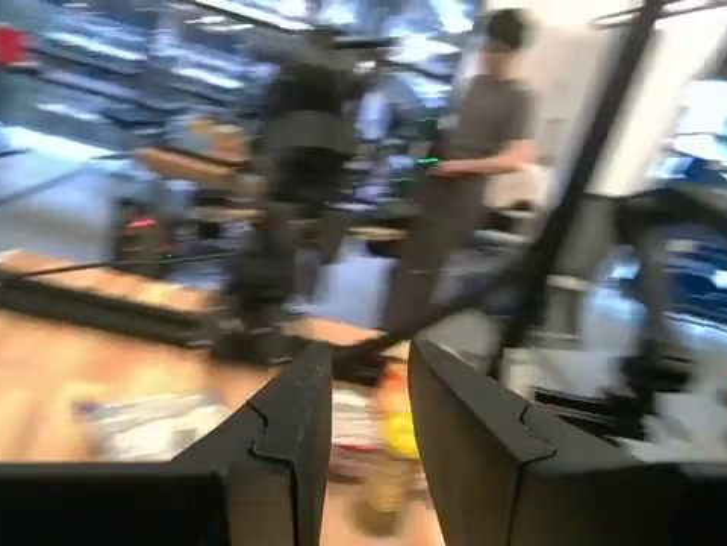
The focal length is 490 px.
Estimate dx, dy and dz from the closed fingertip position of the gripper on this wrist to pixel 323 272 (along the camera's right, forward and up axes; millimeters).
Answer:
(-35, 274, 21)

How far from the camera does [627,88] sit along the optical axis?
590 millimetres

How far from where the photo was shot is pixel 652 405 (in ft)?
2.475

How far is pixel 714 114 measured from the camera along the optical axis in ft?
11.680

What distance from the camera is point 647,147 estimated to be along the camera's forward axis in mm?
2912

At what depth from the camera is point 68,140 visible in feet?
13.676

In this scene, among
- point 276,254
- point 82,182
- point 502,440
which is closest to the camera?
point 502,440

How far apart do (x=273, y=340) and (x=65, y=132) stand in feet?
14.717

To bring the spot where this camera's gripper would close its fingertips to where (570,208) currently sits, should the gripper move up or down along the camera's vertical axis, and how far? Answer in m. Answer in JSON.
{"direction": "up", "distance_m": 0.101}

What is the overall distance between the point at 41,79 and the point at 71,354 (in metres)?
4.534

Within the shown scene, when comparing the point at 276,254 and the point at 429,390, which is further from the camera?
the point at 276,254

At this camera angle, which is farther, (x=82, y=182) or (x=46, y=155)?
(x=46, y=155)

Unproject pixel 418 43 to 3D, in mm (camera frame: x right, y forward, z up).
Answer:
(398, 3623, 1679)

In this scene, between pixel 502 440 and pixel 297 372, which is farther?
pixel 297 372

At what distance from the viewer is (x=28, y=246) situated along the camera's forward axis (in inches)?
103.61

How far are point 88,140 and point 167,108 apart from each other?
0.783 metres

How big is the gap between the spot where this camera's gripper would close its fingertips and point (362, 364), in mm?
593

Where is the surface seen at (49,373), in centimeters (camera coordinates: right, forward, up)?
(-34.9, 51.9, -11.2)

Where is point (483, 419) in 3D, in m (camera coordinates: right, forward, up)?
(0.017, 0.071, -0.021)

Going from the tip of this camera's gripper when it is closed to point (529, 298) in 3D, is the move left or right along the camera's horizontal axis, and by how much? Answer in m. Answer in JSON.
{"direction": "right", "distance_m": 0.217}

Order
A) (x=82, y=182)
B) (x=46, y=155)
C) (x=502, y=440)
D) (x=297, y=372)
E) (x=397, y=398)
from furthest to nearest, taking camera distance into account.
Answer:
(x=46, y=155) > (x=82, y=182) > (x=397, y=398) > (x=297, y=372) > (x=502, y=440)

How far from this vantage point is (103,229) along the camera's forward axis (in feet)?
10.381

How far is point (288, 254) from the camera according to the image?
1.254 ft

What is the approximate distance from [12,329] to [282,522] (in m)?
0.672

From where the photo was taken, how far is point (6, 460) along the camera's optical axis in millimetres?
405

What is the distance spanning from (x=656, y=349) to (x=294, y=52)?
2.108 ft

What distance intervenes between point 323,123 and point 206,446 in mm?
343
